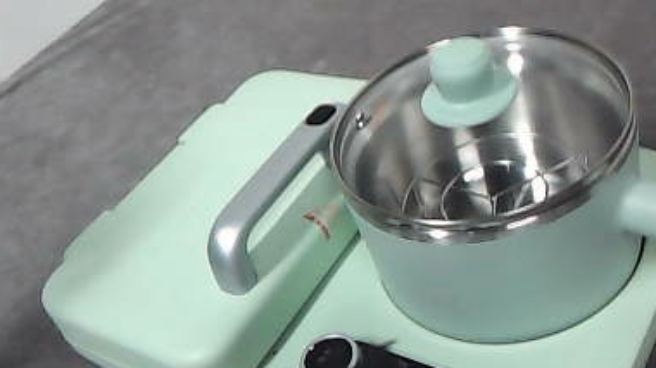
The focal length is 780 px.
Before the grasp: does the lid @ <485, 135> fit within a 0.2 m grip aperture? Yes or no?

Yes

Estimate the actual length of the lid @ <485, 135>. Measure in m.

0.150

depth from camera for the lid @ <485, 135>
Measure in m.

0.403

